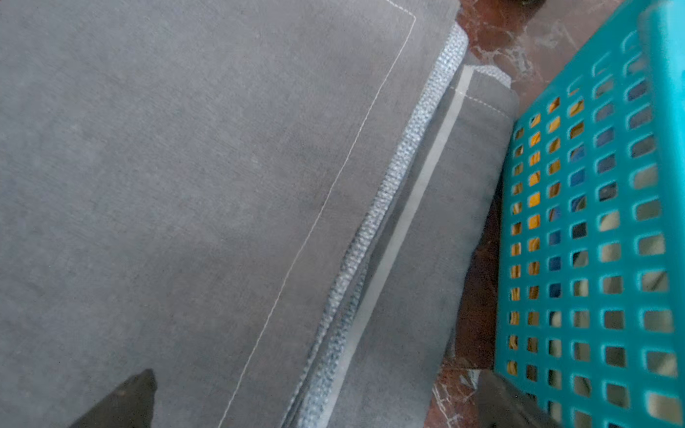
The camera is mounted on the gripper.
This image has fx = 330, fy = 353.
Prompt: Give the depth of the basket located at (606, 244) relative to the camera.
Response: about 12.3 centimeters

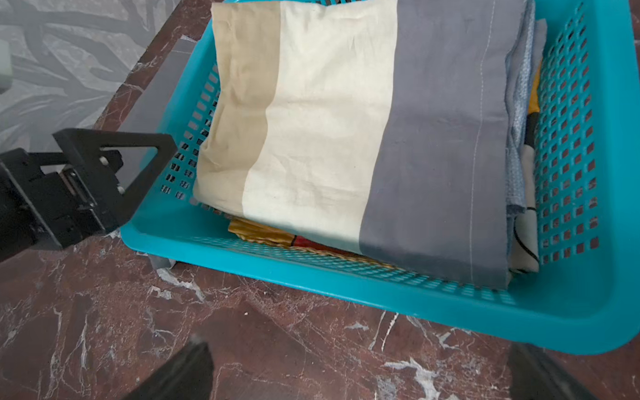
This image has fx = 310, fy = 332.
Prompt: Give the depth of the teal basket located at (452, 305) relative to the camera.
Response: about 16.0 centimeters

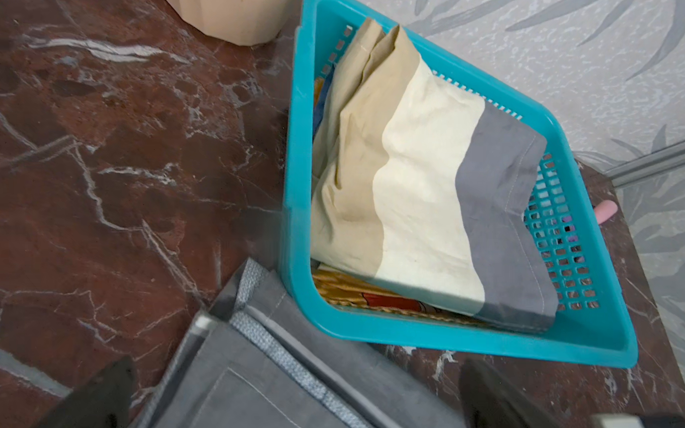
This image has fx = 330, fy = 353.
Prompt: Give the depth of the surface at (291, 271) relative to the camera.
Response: about 19.3 centimeters

